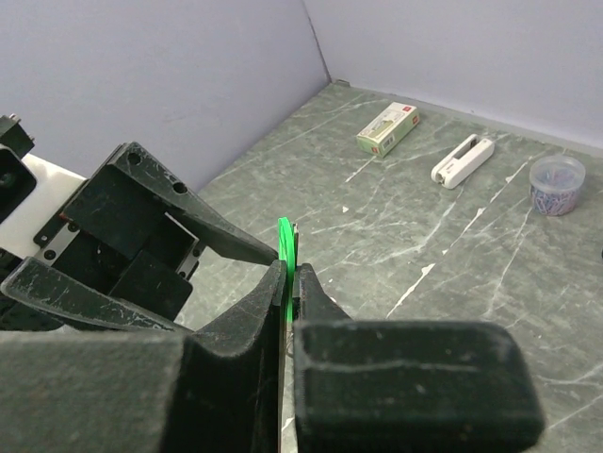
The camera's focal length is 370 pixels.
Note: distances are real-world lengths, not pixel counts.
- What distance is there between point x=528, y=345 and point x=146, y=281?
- 39.3 cm
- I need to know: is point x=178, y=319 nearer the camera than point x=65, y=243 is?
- no
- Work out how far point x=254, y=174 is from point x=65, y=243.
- 57.1 cm
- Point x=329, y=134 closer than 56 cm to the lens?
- no
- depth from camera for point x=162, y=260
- 25.9 cm
